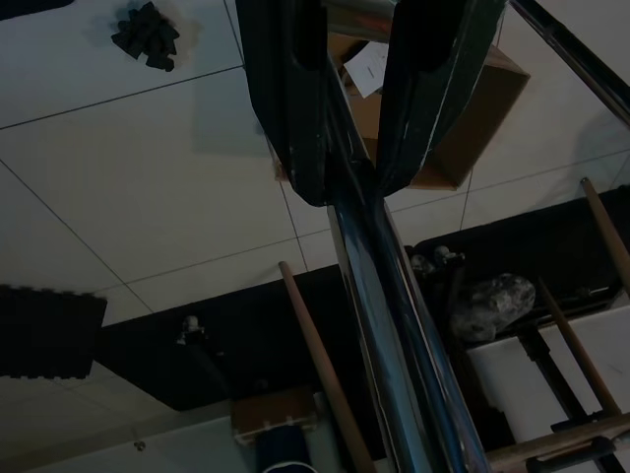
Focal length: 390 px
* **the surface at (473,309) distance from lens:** 55.8 inches
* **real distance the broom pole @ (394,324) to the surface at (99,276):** 42.6 inches
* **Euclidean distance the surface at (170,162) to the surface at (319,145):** 31.5 inches
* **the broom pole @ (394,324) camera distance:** 3.4 inches
